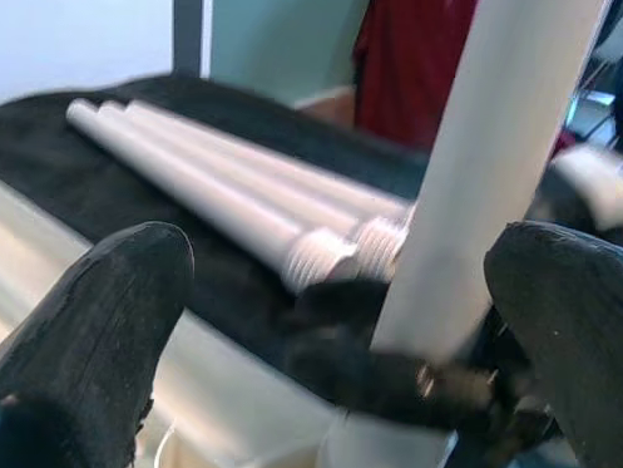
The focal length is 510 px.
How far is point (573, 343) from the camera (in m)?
0.075
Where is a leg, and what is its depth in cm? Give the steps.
Location: (507, 131)
Opposite edges: (445, 110), (550, 149)
Size in pixels = sqrt((550 - 445)**2 + (149 - 110)**2) = 112 px
Actual size ~ 3.3 cm
Distance = focal length * actual size / size in pixels = 510 * 3.3 / 112 = 15.0 cm
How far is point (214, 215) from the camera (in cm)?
38.9
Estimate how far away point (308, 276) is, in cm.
32.2
